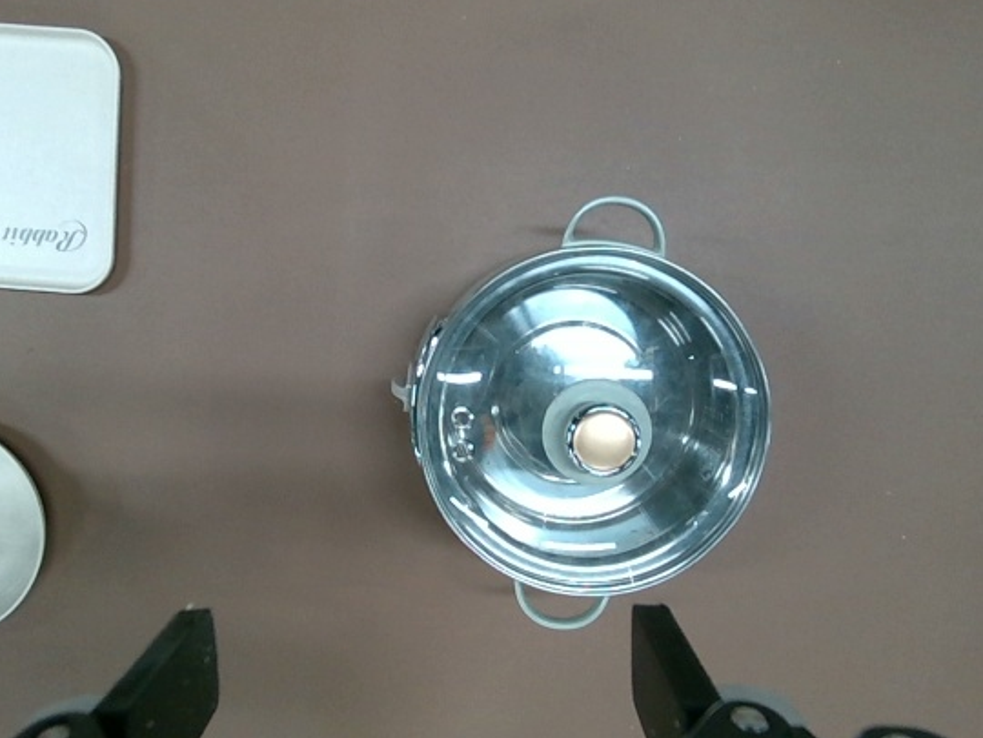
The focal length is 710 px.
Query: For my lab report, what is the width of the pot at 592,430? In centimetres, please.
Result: 24.1 centimetres
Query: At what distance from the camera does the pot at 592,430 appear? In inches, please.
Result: 16.8 inches
